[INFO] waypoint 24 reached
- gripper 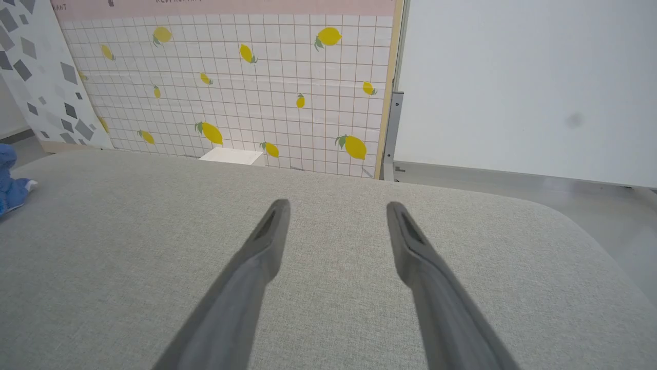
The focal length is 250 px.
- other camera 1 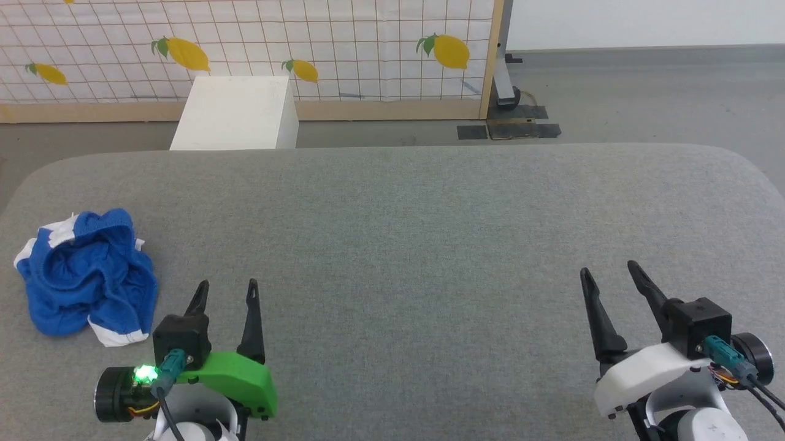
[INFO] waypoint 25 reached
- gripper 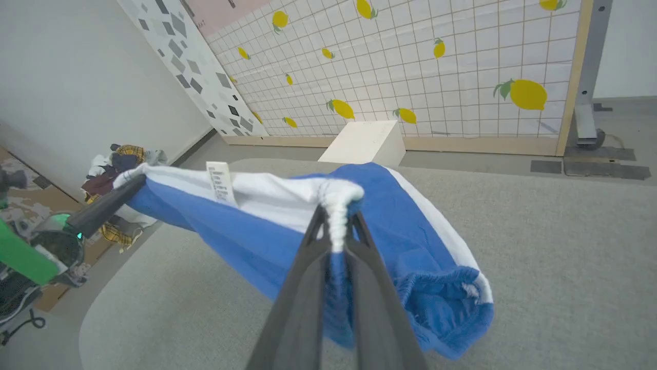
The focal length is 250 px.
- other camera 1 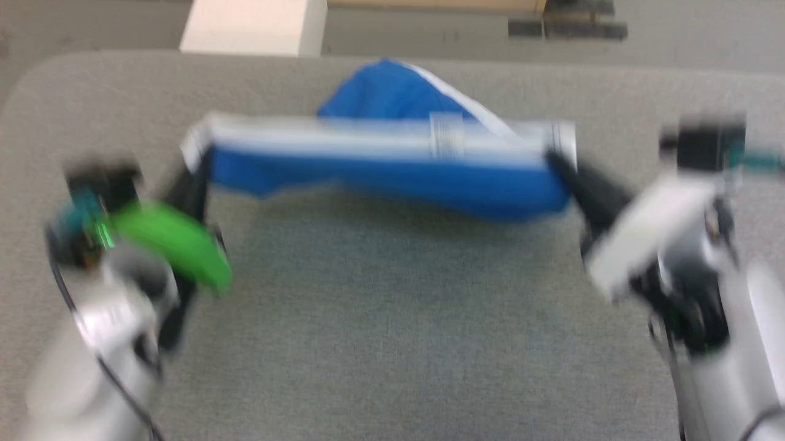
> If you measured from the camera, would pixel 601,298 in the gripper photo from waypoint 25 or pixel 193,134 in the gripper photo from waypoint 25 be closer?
Pixel 601,298 in the gripper photo from waypoint 25.
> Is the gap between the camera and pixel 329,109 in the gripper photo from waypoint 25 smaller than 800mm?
No.
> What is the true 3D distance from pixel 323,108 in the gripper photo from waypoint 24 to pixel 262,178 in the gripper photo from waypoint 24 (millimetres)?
Roughly 510mm.
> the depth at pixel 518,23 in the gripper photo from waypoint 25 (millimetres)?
Roughly 534mm.
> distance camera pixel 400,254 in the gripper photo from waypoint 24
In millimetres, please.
Roughly 88mm.
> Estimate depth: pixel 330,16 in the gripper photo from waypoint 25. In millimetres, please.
Roughly 742mm.
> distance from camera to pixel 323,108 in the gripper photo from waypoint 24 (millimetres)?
Roughly 868mm.
